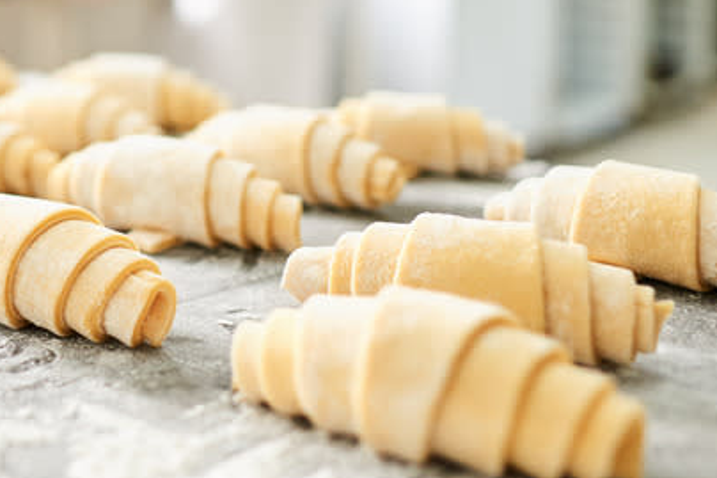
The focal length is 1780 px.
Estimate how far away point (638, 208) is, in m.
0.594
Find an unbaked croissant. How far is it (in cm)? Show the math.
Location: (441, 386)
Edges: (235, 336), (643, 436)
Size in the image = √((643 - 235)² + (436 - 336)²) = 420 px
Real size ≈ 11.5 cm
Depth = focal length · real size / size in the image = 1780 · 11.5 / 420 = 48.7 cm
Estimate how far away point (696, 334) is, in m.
0.572
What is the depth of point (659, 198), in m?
0.593
